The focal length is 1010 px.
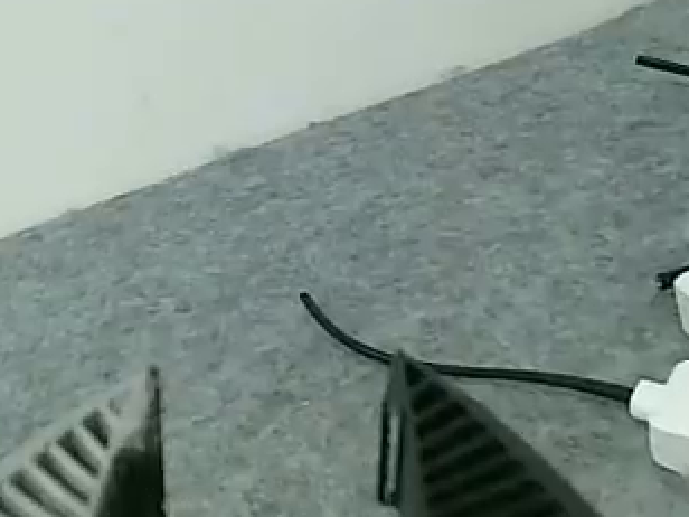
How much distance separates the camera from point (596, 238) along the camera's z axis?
14.82 inches

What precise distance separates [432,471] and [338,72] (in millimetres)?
392

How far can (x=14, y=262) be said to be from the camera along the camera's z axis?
1.448 ft

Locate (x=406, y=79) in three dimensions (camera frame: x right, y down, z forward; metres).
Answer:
(0.030, -0.088, 0.498)

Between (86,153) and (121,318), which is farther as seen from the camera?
(86,153)

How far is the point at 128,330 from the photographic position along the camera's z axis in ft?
1.257

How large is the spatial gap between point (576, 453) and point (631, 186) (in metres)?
0.140

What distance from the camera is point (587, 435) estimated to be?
300mm

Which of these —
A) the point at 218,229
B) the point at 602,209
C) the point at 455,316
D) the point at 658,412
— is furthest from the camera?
the point at 218,229

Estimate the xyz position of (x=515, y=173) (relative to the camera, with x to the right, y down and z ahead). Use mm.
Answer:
(70, -35, 422)

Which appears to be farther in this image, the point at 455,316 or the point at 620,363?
the point at 455,316

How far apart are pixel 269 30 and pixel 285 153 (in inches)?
2.27

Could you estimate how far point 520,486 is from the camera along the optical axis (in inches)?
4.06

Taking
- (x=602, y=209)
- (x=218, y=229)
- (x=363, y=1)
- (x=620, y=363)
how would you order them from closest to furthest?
(x=620, y=363) → (x=602, y=209) → (x=218, y=229) → (x=363, y=1)

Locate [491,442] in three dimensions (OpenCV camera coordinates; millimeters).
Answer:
(16, 20, 112)

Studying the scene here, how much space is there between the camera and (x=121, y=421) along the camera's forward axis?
11.5 cm

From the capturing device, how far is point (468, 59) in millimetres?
504

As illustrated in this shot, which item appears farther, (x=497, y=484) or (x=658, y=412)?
(x=658, y=412)

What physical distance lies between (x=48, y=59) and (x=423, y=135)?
17.2 cm

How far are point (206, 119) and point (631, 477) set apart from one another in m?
0.266

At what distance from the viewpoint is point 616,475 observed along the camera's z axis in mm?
287

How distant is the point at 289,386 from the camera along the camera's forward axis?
1.118 ft

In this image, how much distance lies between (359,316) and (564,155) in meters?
0.123
